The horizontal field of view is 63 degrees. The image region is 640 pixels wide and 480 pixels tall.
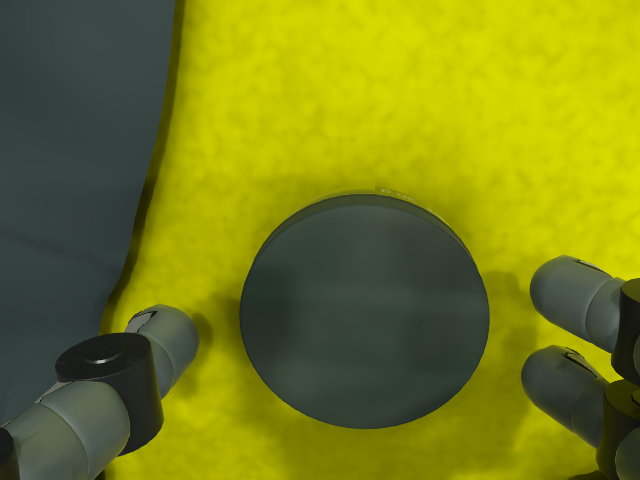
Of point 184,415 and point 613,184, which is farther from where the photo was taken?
point 184,415

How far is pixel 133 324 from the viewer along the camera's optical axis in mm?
122

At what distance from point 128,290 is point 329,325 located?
2.87 inches

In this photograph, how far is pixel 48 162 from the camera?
0.456 ft

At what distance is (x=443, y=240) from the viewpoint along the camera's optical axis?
0.126 meters

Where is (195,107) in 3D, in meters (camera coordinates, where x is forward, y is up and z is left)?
(0.148, 0.038, 0.036)

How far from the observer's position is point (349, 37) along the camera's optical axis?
0.457 feet

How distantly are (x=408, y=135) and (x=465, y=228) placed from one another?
33mm

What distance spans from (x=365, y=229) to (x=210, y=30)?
2.75 inches

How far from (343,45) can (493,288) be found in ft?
0.276

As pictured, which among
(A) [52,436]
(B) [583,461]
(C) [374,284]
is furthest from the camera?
(B) [583,461]

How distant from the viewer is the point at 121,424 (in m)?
0.096

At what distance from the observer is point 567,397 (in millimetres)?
111

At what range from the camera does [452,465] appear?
0.180 m

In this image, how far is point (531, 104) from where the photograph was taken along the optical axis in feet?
0.462

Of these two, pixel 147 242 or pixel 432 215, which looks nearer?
pixel 432 215

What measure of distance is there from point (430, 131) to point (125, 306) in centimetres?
11.1

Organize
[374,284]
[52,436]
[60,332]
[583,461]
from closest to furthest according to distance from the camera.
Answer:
[52,436] → [374,284] → [60,332] → [583,461]

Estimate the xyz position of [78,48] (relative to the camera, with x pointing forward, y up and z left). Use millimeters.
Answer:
(127, 47, 59)

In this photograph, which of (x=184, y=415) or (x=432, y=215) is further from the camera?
(x=184, y=415)

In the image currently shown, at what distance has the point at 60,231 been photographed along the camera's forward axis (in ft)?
0.477

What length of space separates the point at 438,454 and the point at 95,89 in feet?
0.514

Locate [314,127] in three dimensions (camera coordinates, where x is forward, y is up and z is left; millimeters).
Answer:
(147, 32, 2)
